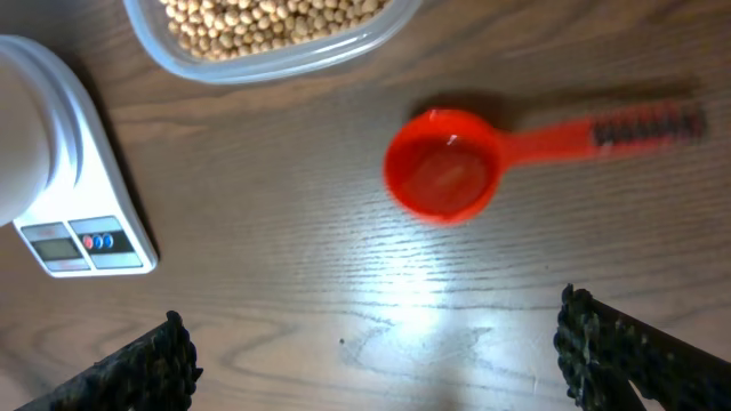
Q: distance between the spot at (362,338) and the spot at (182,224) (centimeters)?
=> 19 cm
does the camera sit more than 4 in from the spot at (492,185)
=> Yes
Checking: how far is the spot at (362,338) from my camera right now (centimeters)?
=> 31 cm
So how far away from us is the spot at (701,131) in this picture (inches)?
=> 8 in
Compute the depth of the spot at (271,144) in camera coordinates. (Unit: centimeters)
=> 27 cm
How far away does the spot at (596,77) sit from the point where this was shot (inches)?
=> 8 in
